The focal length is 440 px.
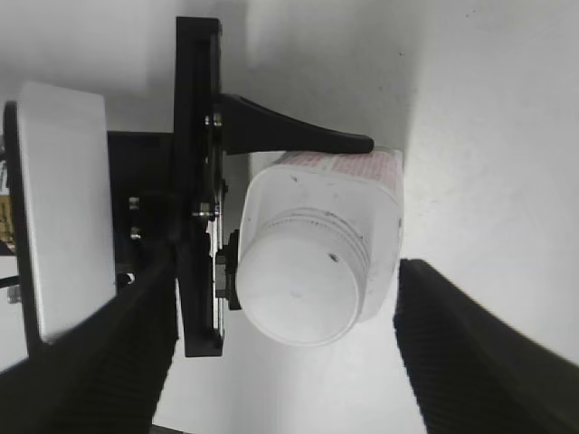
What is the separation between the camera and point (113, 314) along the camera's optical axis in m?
0.09

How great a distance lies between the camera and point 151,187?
0.17 meters

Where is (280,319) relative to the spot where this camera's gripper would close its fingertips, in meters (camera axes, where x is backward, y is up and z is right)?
(-0.014, -0.011, -0.002)

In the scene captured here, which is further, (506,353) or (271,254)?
(271,254)

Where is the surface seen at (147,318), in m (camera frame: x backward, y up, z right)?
(-0.098, -0.026, -0.032)

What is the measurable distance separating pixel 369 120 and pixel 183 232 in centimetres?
11.4

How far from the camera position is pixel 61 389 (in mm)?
66

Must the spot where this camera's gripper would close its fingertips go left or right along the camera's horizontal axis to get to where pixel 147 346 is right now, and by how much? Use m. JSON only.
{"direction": "left", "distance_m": 0.031}

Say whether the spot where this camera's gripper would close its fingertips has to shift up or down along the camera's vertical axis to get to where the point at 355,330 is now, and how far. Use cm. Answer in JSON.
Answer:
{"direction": "down", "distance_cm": 5.5}

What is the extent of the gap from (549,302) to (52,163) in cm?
24.5

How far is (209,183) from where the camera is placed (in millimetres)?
185

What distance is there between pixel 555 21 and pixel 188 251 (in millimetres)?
190

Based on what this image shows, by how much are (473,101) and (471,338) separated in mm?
164

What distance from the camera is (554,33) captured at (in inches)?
7.88

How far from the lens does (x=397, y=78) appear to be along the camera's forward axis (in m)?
0.22

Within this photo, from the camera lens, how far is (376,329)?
27.0 cm

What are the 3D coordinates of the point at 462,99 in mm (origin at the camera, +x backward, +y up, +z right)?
(-218, 49, 83)

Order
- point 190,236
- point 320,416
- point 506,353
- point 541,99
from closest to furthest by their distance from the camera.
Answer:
point 506,353, point 190,236, point 541,99, point 320,416

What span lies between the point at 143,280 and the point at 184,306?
0.11 m

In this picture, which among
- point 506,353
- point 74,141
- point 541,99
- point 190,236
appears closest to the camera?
point 506,353

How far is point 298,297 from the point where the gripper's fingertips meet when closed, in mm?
12

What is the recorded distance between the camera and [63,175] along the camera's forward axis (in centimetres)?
11.3

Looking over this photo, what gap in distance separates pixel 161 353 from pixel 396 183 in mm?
104

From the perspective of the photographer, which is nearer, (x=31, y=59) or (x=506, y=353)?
(x=506, y=353)

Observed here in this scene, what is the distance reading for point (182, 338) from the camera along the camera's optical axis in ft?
0.98

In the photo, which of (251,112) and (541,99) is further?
(541,99)

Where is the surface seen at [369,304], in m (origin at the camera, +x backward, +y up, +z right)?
(-0.155, -0.036, 0.027)
